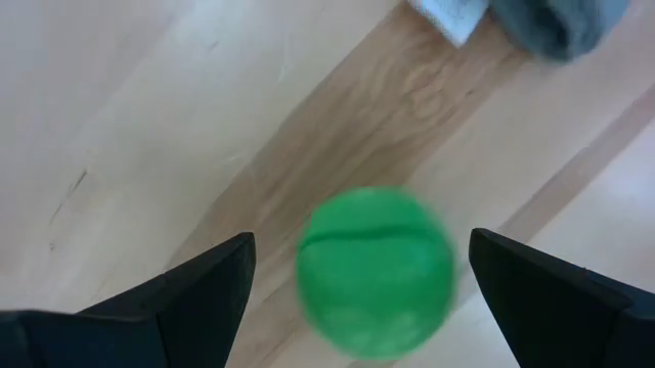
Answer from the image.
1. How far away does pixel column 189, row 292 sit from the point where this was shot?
Maybe 69 millimetres.
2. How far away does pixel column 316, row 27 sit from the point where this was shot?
Maybe 106 millimetres.
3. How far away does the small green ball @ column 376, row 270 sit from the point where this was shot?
Maybe 82 millimetres.
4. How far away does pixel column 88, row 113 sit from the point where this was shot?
Maybe 104 millimetres.
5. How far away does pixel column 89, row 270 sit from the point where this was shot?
Maybe 116 millimetres.
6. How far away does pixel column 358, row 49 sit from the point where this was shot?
Maybe 109 millimetres.
